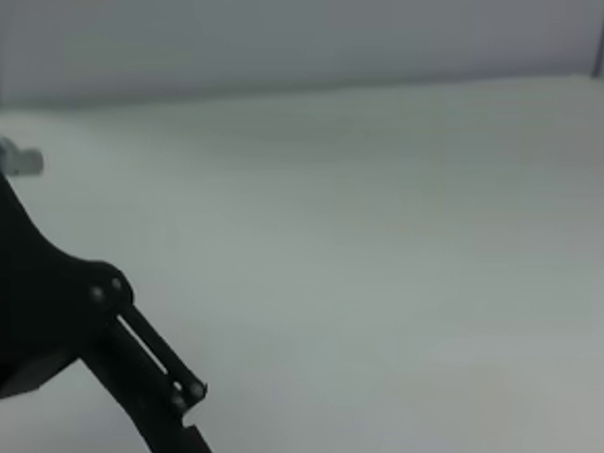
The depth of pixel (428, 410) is 0.538 m.
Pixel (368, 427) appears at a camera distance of 0.527 m.
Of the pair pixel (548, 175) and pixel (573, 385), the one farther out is pixel (548, 175).
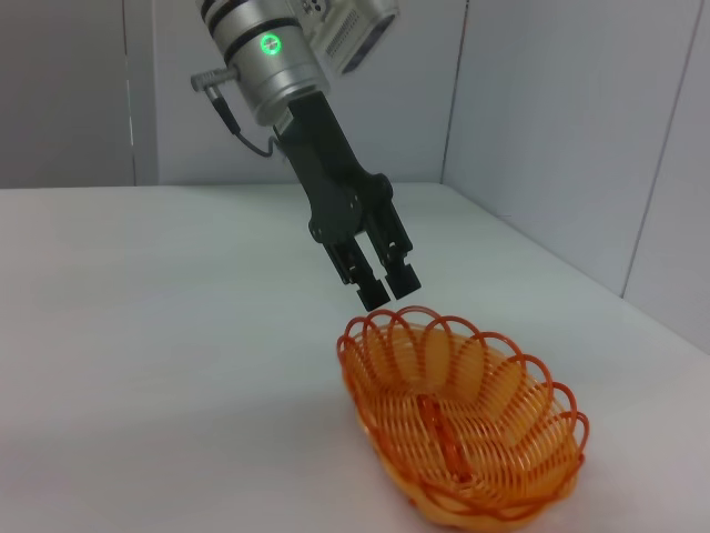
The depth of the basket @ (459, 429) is 0.428 m.
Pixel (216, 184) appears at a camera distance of 0.917 m.
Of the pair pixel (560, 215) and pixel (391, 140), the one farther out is pixel (391, 140).
